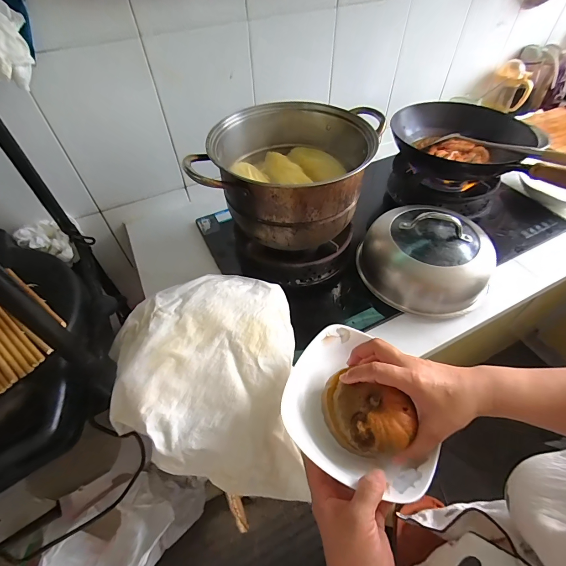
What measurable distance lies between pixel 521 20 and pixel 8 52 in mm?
1209

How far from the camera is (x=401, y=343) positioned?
56.7 cm

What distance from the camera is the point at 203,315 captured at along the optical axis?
0.453m

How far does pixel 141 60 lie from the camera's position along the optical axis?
0.561 meters

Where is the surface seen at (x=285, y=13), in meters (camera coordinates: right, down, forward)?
(0.004, -0.510, 0.598)

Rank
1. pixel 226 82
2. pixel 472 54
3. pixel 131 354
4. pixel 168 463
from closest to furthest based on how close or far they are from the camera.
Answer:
pixel 168 463 → pixel 131 354 → pixel 226 82 → pixel 472 54

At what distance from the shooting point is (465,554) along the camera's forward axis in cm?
26.4

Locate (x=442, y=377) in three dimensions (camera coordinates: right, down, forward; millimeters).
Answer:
(171, 102, 339)

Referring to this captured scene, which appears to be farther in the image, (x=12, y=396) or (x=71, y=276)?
(x=71, y=276)

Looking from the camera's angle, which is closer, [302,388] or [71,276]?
[302,388]

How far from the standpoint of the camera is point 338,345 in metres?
0.426

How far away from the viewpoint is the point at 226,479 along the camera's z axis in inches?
15.54

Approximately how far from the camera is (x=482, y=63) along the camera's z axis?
3.317 ft

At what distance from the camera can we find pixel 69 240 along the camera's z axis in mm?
627

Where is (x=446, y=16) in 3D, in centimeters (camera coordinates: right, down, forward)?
(43.0, -70.3, 83.3)

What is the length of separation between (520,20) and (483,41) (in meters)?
0.093

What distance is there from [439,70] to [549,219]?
2.222ft

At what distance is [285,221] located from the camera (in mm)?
484

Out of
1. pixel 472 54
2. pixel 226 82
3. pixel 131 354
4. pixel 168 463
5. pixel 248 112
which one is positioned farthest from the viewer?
pixel 472 54

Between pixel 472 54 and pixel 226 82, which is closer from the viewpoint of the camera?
pixel 226 82

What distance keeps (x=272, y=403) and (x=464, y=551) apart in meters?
0.228

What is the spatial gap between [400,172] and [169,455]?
770 mm

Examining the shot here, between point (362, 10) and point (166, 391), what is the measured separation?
0.827m
